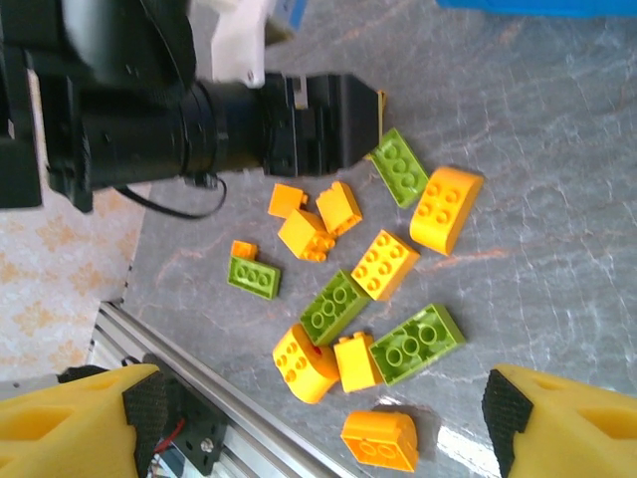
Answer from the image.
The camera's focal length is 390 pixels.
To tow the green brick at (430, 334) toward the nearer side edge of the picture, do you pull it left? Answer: no
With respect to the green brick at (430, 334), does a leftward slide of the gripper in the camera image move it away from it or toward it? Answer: away from it
